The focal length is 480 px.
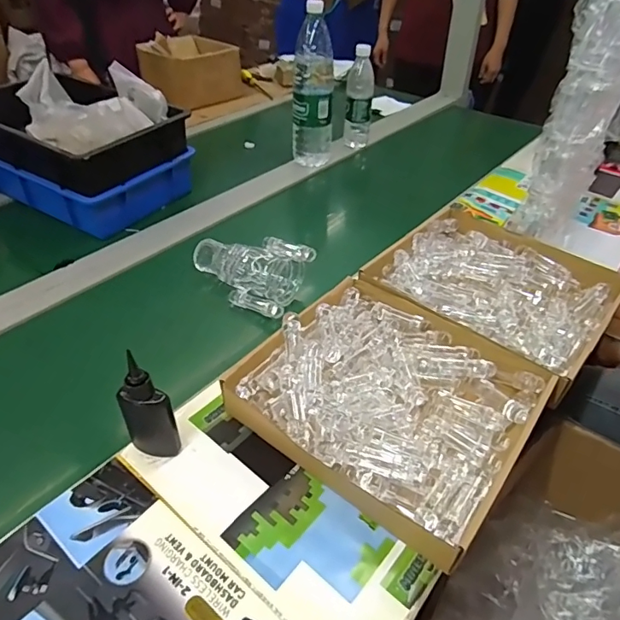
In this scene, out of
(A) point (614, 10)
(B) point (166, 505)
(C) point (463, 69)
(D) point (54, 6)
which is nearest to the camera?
(B) point (166, 505)

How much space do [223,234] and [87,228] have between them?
247 mm

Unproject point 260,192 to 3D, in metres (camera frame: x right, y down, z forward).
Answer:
(-0.106, -0.253, 1.040)

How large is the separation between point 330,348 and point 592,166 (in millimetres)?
537

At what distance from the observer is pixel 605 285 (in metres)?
0.738

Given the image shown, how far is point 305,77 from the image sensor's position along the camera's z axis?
1.014 meters

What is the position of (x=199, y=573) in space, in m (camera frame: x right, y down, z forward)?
(-0.102, 0.244, 0.447)

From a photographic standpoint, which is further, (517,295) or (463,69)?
(463,69)

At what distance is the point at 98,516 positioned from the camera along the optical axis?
48.4 cm

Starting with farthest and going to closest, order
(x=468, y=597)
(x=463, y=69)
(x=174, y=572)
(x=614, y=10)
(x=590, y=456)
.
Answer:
(x=463, y=69) → (x=590, y=456) → (x=468, y=597) → (x=614, y=10) → (x=174, y=572)

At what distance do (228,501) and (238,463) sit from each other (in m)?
0.047

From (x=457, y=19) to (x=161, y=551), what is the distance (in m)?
1.591

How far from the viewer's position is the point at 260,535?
471 mm

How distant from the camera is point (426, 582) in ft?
1.471

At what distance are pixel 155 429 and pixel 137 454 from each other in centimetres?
4.0

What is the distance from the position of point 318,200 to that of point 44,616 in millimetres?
946

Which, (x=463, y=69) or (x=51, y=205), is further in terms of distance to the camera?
(x=463, y=69)

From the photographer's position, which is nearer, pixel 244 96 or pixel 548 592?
pixel 548 592

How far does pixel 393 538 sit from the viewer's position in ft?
1.566

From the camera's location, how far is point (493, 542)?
0.777 metres

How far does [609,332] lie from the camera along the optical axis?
3.080 ft

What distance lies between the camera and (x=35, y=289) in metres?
0.754

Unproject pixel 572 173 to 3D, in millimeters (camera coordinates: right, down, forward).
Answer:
(424, -220, 781)
